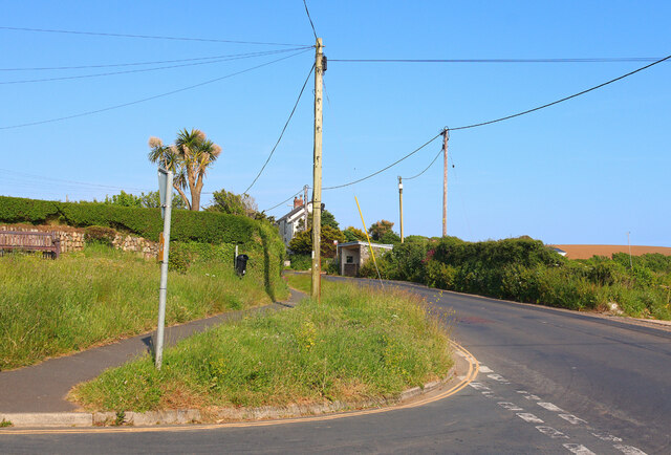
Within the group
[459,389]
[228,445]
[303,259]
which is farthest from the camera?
[303,259]

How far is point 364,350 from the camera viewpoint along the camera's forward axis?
350 inches

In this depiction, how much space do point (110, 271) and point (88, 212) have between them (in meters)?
8.95

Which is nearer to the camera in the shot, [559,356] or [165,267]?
[165,267]

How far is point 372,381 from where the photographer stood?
8.07 metres

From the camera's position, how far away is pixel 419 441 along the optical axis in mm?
5969

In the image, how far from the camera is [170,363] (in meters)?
7.48

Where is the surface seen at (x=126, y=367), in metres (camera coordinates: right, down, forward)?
(-2.91, 1.95, 7.35)

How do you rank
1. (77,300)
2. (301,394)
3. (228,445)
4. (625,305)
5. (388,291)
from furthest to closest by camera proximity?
(625,305), (388,291), (77,300), (301,394), (228,445)

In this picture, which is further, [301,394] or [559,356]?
[559,356]

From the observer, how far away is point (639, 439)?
6.04 m

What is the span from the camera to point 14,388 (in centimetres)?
699

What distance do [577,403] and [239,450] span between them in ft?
16.7

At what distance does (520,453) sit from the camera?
5.60 metres

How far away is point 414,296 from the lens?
15508mm

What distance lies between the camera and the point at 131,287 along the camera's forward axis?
1298cm

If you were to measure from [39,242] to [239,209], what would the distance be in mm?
31491

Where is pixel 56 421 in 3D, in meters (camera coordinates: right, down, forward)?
(-3.26, 2.27, 6.16)

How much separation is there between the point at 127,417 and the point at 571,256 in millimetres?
66332

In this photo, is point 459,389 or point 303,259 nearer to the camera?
point 459,389

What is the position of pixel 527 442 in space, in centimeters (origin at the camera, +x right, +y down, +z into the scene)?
(217, 243, 596)

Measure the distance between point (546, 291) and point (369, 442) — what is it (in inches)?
885

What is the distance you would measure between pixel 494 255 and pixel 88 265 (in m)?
23.2
